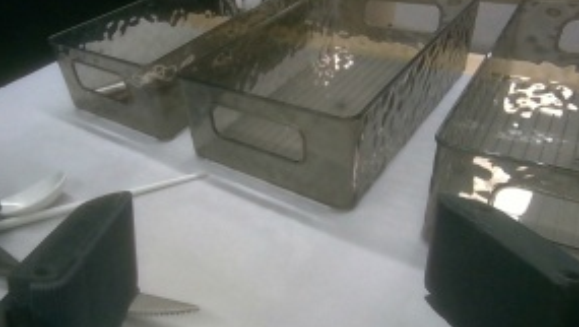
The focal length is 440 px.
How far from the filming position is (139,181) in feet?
1.175

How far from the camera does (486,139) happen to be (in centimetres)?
38.0

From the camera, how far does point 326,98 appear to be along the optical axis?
44.3 centimetres

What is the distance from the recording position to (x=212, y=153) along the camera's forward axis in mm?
364

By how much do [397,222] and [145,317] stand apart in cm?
17.5

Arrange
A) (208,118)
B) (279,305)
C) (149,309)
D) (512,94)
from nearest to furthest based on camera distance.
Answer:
(149,309) → (279,305) → (208,118) → (512,94)

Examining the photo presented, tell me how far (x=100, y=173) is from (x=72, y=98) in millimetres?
137

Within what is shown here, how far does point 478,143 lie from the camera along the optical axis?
1.233 feet

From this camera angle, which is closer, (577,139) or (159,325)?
(159,325)

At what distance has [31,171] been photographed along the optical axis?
37.6cm

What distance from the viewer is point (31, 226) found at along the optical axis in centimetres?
32.0

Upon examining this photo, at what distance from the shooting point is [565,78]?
0.440 m

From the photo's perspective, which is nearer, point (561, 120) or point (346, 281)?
point (346, 281)

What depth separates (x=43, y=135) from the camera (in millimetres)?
425

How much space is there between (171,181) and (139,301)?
0.430 feet

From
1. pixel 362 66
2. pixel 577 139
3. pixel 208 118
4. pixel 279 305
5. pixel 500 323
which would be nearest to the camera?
pixel 500 323

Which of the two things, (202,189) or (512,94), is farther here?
(512,94)

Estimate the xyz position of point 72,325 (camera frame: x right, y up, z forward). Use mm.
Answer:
(-34, -25, 64)

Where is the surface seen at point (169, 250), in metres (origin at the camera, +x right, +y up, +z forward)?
(-0.082, -0.060, 0.294)

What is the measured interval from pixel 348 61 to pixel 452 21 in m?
0.139

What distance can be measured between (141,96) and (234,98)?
0.383 ft

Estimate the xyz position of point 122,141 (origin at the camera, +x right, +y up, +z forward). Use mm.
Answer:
(-159, 21, 409)

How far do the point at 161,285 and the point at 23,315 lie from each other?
8.58 inches
